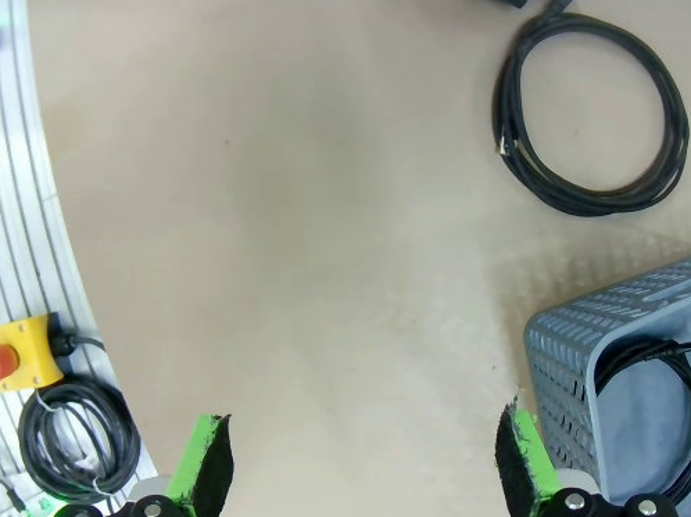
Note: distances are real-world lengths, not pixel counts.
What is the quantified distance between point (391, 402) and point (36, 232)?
0.430 m

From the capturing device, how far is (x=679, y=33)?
0.340 metres

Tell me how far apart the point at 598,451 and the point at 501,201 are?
18.8cm

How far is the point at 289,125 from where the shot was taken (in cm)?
34.6

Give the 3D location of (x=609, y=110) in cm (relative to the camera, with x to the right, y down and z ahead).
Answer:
(20.6, -11.9, 34.4)

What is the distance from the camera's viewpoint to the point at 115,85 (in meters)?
0.345

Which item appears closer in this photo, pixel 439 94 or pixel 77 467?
pixel 439 94

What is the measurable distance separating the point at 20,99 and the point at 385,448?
54.6 cm

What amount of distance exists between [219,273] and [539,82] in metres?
0.276

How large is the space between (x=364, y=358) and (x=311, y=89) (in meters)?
0.197

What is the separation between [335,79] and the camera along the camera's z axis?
0.344 metres

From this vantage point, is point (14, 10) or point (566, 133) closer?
point (566, 133)

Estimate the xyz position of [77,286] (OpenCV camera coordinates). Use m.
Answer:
(-0.294, 0.027, 0.495)

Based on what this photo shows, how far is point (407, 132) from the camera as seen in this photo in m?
0.346

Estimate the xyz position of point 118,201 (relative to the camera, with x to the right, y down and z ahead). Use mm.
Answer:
(-170, -44, 349)

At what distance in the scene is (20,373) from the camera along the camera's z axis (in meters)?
0.444

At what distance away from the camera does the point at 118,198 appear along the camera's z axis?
34.9 centimetres

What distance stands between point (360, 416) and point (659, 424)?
259 mm

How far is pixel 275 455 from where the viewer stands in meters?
0.358

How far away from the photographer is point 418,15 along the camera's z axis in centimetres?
34.2

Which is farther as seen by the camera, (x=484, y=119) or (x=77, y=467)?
(x=77, y=467)
